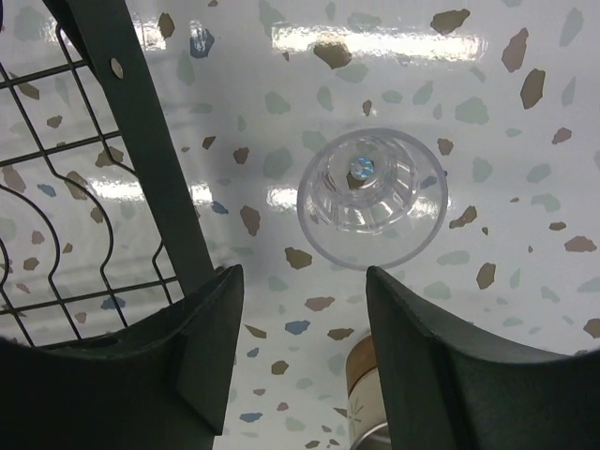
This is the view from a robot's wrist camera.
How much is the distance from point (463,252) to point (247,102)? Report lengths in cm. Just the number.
16.6
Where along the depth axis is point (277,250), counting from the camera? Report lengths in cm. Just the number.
24.6
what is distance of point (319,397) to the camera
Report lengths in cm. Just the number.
29.8
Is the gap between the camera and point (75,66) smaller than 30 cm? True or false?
True
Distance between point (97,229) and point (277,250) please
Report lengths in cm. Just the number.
12.1
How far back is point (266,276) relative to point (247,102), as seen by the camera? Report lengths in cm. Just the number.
4.5
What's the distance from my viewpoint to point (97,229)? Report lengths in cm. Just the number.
24.3
